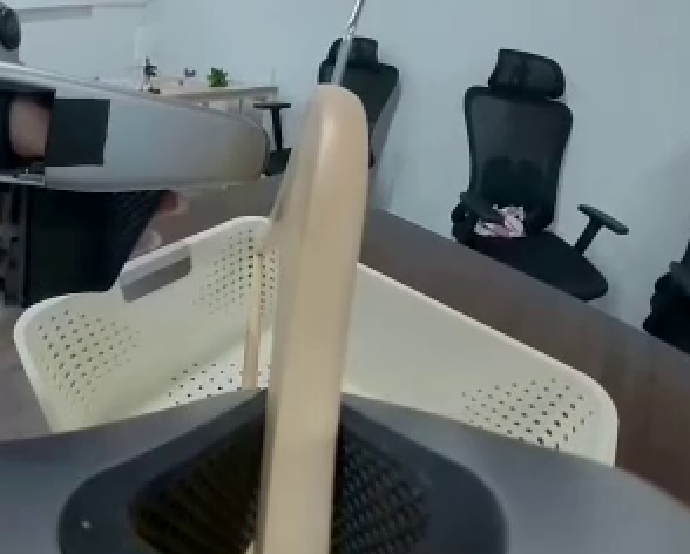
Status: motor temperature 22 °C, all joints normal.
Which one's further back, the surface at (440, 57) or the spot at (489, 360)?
It would be the surface at (440, 57).
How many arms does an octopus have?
An octopus has eight arms.
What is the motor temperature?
The motor temperature is 22 °C.
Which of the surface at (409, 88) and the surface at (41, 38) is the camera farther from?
The surface at (41, 38), I'd say.
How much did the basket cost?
I can't tell the basket's price from a photo.
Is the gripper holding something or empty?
It seems to be holding something.
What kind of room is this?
An office or meeting room.
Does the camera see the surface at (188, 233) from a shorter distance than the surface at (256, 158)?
Nope.
